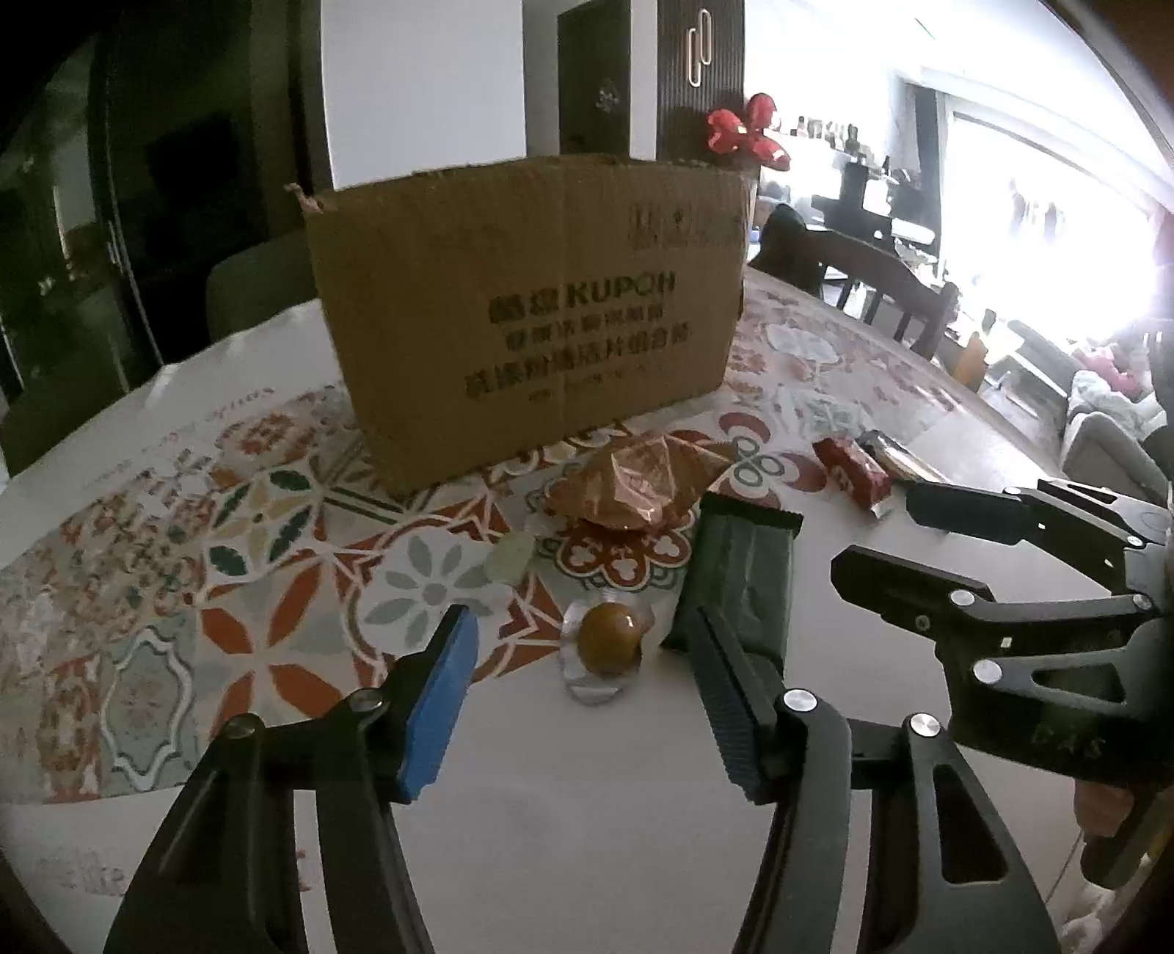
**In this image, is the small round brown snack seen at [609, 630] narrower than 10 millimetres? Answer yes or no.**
No

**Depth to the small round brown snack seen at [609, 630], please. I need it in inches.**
About 6.2 inches

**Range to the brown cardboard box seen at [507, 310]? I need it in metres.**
About 0.183 metres

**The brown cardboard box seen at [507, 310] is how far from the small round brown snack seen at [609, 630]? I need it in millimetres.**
About 139 millimetres

